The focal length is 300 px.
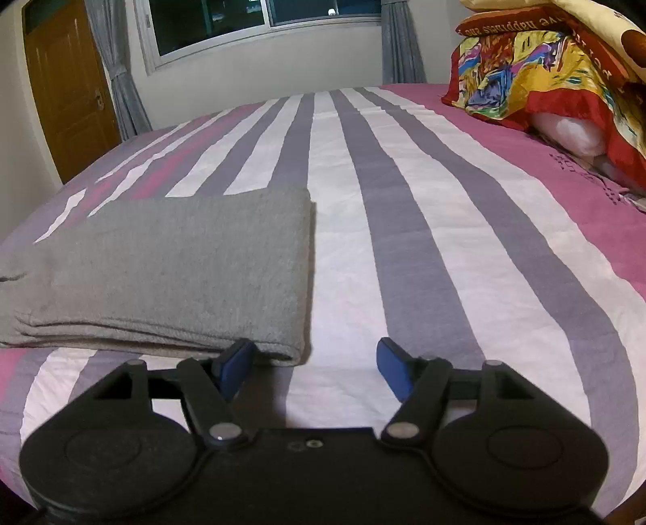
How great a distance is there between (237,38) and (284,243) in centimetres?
201.7

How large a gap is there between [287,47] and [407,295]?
2006mm

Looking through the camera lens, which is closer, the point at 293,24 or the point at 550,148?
the point at 550,148

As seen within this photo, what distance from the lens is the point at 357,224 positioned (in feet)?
0.806

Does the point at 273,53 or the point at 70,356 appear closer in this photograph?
the point at 70,356

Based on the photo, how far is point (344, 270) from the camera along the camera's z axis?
204mm

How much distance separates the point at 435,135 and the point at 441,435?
0.486 meters

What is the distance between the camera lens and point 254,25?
55.62 inches

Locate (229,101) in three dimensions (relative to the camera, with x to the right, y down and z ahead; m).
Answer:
(-0.593, -1.162, 1.691)

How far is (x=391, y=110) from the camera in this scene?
0.591 meters

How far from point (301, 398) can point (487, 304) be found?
4.76 inches

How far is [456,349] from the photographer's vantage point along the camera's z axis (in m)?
0.142

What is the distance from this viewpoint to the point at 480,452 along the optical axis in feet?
0.150

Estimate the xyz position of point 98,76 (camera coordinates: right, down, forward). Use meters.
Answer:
(-1.603, -1.453, 1.354)

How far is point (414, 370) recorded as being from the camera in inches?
3.75

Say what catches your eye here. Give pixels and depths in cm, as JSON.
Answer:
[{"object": "striped bed", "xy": [424, 262], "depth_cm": 19.8}, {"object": "gray pants", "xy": [170, 274], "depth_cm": 21.3}]

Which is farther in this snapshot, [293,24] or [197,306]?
[293,24]

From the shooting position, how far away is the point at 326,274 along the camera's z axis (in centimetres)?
20.5
